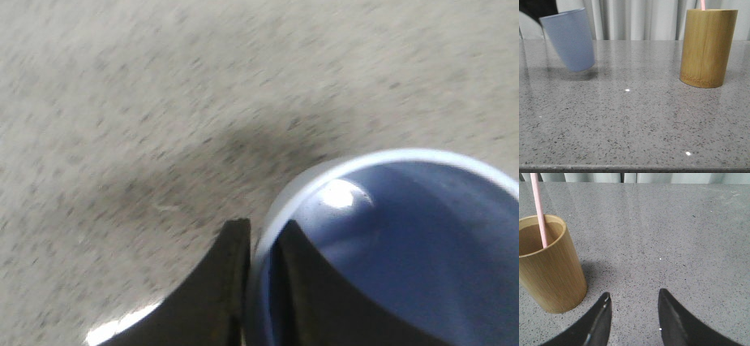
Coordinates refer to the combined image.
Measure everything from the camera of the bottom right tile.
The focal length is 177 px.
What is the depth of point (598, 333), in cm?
7.4
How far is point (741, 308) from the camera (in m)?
0.277
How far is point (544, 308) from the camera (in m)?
0.269
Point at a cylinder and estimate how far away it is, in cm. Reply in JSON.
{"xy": [551, 278], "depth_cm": 21.8}
